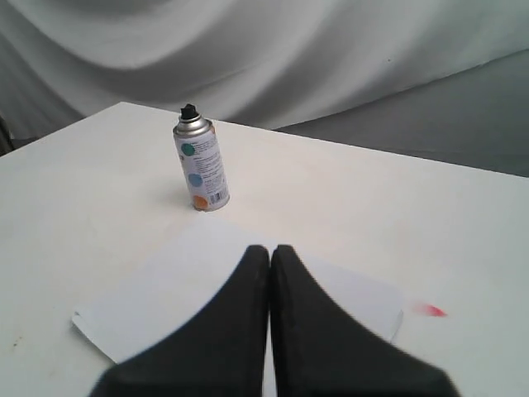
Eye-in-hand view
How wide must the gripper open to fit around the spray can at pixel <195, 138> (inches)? 2.2 in or so.
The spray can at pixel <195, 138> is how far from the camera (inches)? Its depth is about 22.1 in.
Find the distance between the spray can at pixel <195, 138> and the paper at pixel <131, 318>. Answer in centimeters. Best guess: 24.1 cm.
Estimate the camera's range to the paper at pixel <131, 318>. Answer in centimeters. Looks like 46.3 cm.
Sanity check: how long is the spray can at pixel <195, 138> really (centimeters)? 16.1 cm end to end.
